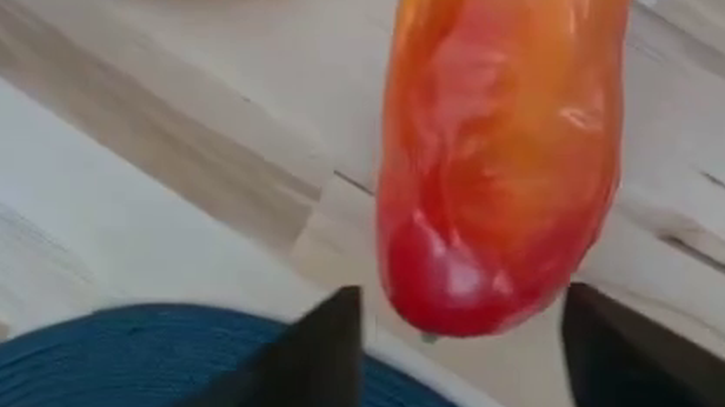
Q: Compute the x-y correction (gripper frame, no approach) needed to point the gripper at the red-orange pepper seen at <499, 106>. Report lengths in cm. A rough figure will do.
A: It's 1 centimetre to the right and 4 centimetres up.
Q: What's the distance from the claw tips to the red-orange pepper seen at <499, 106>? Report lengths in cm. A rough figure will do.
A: 4 centimetres away.
